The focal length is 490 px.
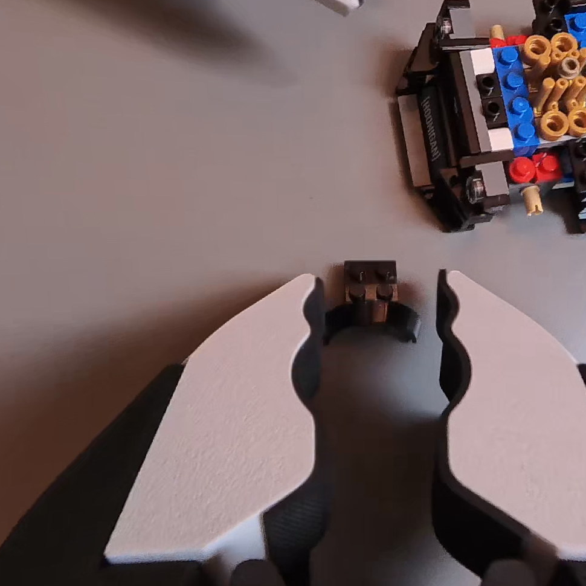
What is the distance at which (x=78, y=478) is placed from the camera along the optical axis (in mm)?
78

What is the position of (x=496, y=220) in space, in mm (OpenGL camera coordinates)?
(68, 23, -152)

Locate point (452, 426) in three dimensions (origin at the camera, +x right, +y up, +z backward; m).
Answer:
(0.027, -0.022, -0.076)

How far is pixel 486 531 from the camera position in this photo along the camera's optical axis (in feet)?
0.206

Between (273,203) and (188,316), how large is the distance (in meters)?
0.045

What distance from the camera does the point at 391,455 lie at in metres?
0.142

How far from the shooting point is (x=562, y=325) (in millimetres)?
142

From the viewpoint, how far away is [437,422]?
0.141m

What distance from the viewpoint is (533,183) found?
5.41 inches

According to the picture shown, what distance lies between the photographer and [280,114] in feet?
0.558

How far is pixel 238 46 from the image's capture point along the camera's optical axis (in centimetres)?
17.7

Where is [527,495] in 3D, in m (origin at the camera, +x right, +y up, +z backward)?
(0.033, -0.029, -0.063)

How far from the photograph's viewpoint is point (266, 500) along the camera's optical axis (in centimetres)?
6.9
